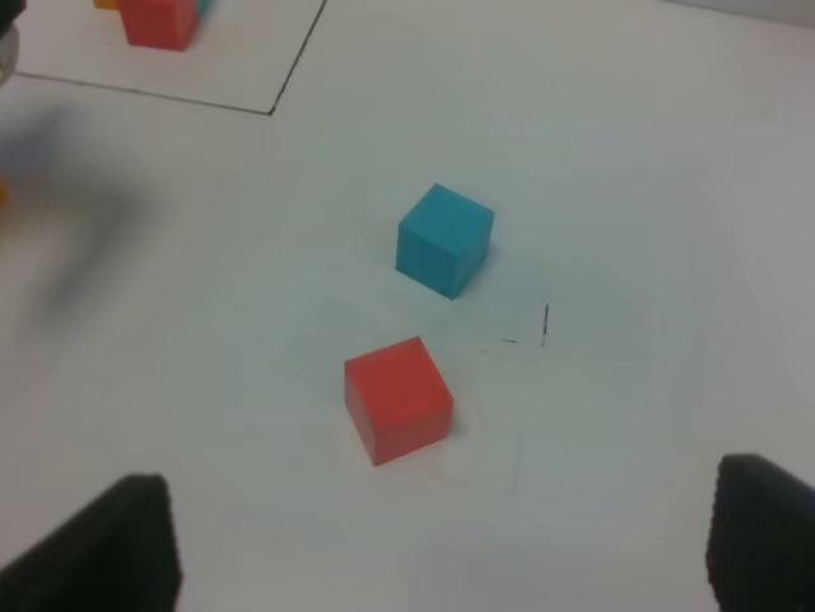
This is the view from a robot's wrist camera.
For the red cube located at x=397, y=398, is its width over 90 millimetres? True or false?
false
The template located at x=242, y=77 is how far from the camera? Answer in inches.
21.4 inches
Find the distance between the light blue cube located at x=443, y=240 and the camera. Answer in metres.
0.413 metres
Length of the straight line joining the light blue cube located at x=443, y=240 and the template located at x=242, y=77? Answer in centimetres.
22.5 centimetres
